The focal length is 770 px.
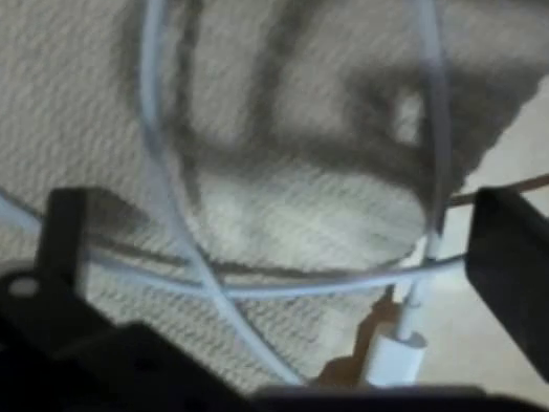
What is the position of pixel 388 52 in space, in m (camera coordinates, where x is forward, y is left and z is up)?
(0.168, -0.024, 0.033)

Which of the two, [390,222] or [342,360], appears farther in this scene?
[342,360]

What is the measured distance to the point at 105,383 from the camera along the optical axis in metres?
0.088

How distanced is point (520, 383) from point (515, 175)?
0.200 ft

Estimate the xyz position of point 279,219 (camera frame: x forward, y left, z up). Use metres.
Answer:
(0.176, -0.001, -0.003)

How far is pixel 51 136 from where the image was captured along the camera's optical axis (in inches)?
6.26

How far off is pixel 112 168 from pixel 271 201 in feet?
0.119

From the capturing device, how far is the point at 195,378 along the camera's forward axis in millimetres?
91

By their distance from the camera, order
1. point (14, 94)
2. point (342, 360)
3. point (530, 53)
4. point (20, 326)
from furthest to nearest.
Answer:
point (342, 360), point (530, 53), point (14, 94), point (20, 326)

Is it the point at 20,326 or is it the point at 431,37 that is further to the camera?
the point at 431,37

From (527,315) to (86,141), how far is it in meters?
0.091

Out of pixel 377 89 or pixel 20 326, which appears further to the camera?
pixel 377 89

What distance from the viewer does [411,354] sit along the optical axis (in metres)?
0.208

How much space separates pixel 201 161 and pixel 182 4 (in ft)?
0.113

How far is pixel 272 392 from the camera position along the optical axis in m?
0.102

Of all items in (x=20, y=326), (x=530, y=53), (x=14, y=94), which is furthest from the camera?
(x=530, y=53)

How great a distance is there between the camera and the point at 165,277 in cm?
17.7

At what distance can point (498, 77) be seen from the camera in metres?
0.177

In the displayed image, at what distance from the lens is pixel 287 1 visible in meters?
0.158

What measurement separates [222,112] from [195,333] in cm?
5.6

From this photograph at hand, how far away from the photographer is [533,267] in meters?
0.146

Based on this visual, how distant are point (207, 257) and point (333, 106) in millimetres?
44

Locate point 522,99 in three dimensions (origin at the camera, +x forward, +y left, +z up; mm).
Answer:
(180, -53, 24)
